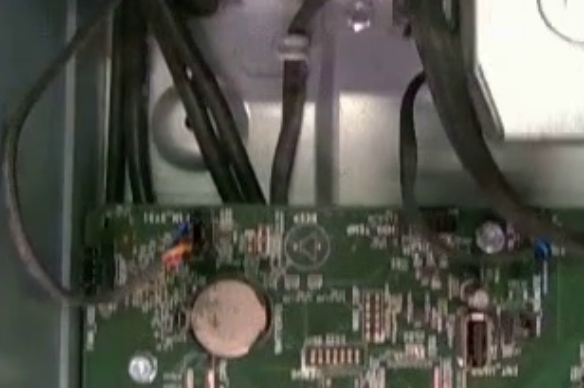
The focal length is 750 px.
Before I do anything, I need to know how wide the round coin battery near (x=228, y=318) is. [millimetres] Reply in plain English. To fit around the round coin battery near (x=228, y=318), the fingers should spread 21 mm.
